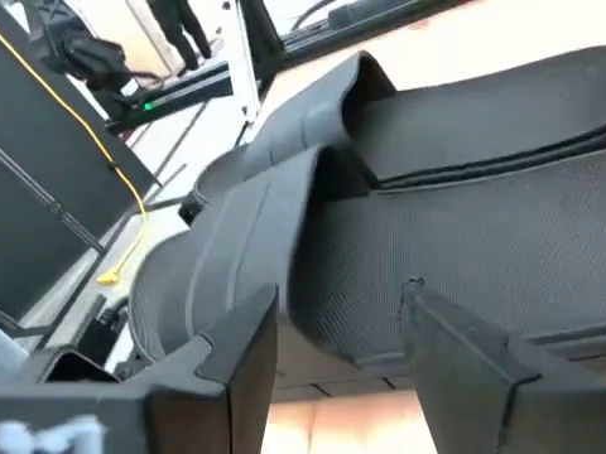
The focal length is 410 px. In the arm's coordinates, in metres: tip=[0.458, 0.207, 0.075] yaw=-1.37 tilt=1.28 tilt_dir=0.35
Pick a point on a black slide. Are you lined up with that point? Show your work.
Black slide: at (564, 106)
Going straight down, the gripper lands at: (422, 432)
Error right in the image ≈ 0.112 m
Error up in the image ≈ 0.123 m
Image right, in the arm's axes = (cos(yaw), sin(yaw)) = (cos(-1.37), sin(-1.37)) = (0.199, -0.980)
Image up, in the arm's axes = (-sin(yaw), cos(yaw)) = (0.980, 0.199)
Move = error right · image right + error up · image up = 0.112 · (0.199, -0.980) + 0.123 · (0.980, 0.199) = (0.143, -0.085) m
Goal = tip + move = (0.458, 0.207) + (0.143, -0.085) = (0.601, 0.122) m
Distance to move = √(0.143² + (-0.085)²) = 0.166 m
Lined up (within 0.02 m)? 0.166 ≥ 0.02, so no
